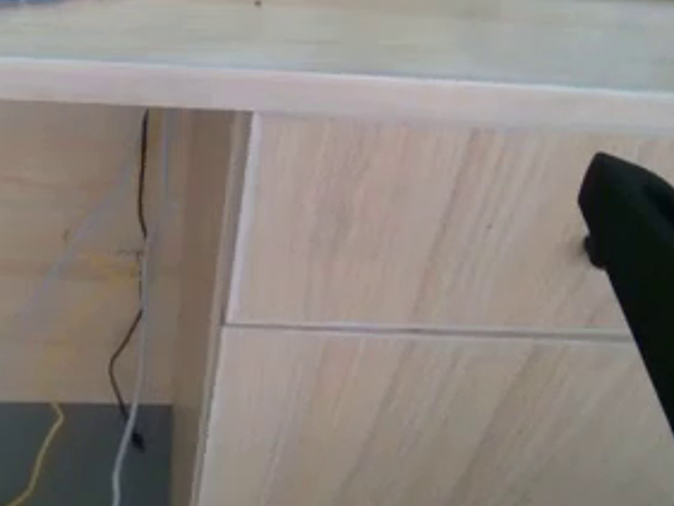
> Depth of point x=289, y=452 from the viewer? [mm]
498 mm
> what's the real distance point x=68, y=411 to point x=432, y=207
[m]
0.965 m
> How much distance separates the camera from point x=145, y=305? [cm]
103.0 cm
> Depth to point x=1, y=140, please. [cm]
82.6 cm
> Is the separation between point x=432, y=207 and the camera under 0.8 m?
Yes
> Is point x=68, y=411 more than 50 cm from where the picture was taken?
Yes
